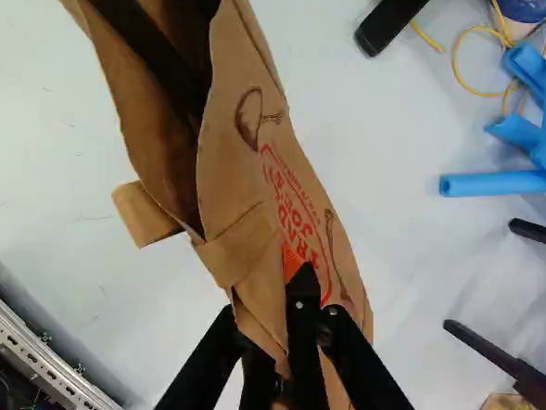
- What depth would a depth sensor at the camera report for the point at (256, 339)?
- ~10.3 centimeters
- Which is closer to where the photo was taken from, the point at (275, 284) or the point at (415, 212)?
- the point at (275, 284)
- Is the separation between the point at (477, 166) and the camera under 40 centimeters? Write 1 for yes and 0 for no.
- 0
